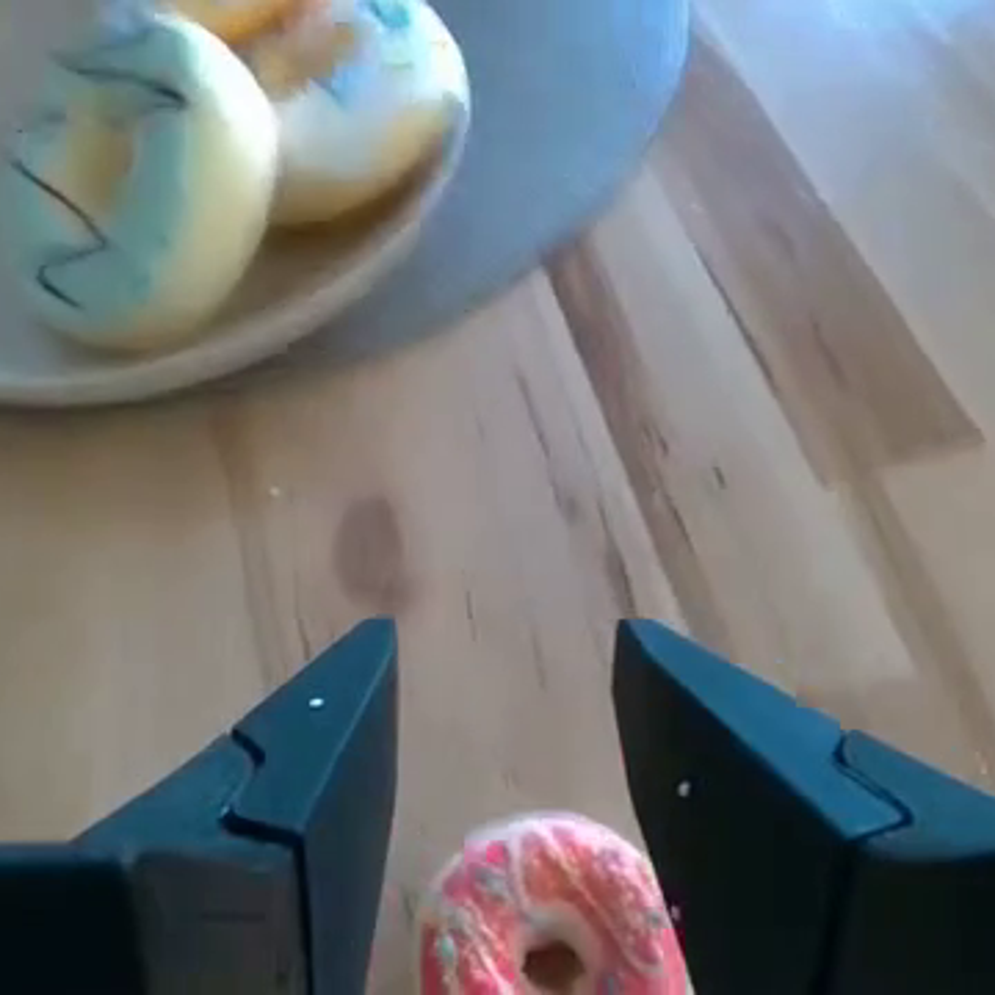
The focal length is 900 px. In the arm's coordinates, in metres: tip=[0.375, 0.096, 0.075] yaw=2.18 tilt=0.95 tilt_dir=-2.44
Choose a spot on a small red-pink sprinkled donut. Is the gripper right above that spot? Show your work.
Small red-pink sprinkled donut: pixel (545, 905)
Where the gripper would land: (539, 808)
Gap right in the image ≈ 0.001 m
Gap up in the image ≈ -0.016 m
Image right, in the arm's axes = (cos(yaw), sin(yaw)) = (cos(2.18), sin(2.18)) = (-0.572, 0.820)
Image up, in the arm's axes = (-sin(yaw), cos(yaw)) = (-0.820, -0.572)
Move = gap right · image right + gap up · image up = 0.001 · (-0.572, 0.820) + (-0.016) · (-0.820, -0.572) = (0.013, 0.010) m
New position = tip + move = (0.375, 0.096) + (0.013, 0.010) = (0.388, 0.106) m
Length of the move = √(0.013² + 0.010²) = 0.016 m
Lined up (within 0.02 m)? 0.016 < 0.02, so yes
